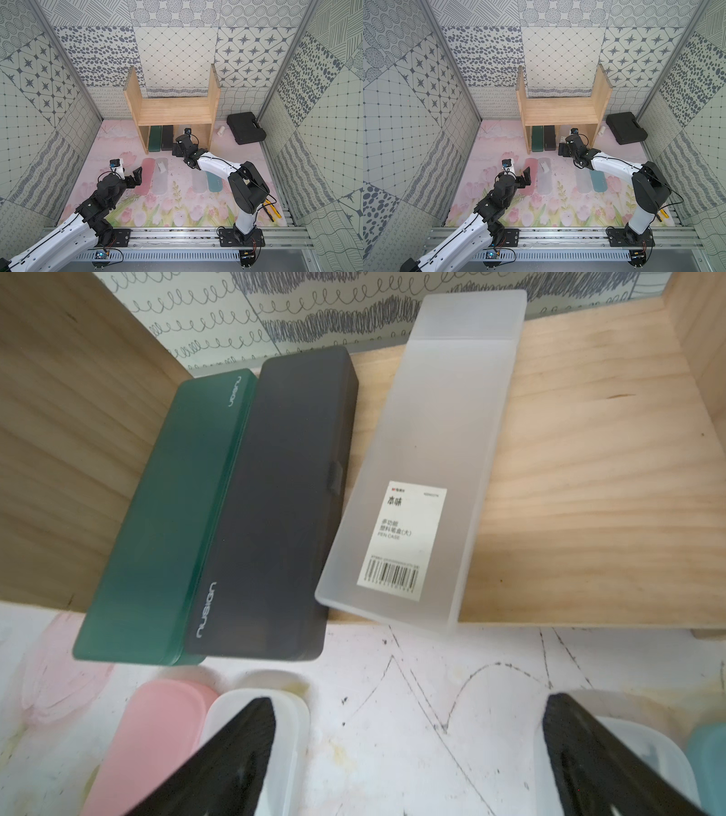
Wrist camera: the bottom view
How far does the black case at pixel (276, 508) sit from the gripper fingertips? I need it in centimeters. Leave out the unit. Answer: 12.9
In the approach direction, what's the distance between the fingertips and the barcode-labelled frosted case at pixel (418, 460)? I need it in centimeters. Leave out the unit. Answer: 10.5
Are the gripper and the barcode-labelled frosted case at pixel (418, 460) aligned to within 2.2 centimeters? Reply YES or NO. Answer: NO
